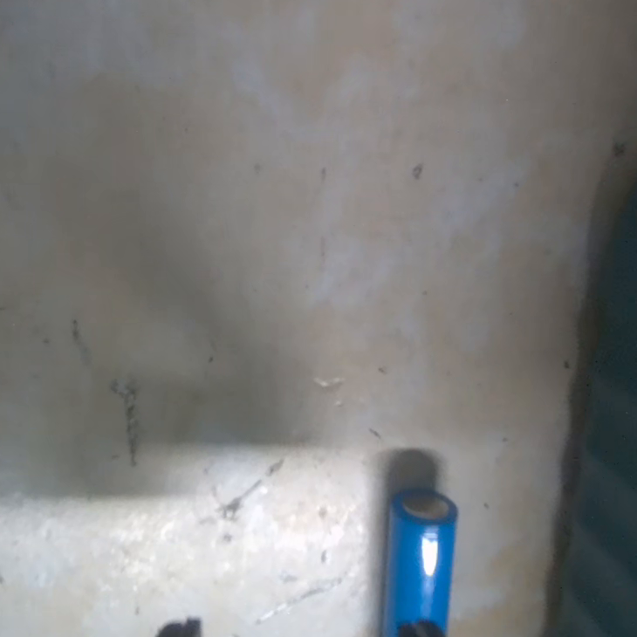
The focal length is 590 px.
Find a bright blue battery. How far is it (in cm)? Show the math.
Pixel: (419, 510)
Edge pixels: (384, 604), (448, 608)
Apparent size = √((448 − 384)² + (608 − 604)²) = 64 px
Real size ≈ 1.3 cm
Distance = focal length × real size ÷ apparent size = 590 × 1.3 ÷ 64 = 12.0 cm
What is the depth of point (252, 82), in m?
0.104
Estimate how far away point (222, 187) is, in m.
0.107
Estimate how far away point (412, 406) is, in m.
0.124
